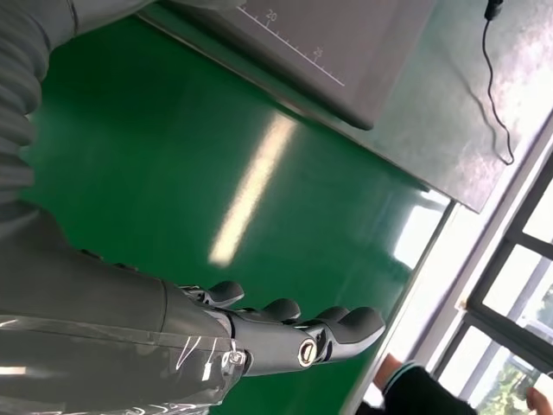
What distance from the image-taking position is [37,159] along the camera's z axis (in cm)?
27.0

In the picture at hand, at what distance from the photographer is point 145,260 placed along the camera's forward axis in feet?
1.141

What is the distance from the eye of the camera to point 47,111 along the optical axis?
26.3cm

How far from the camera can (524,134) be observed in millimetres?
687
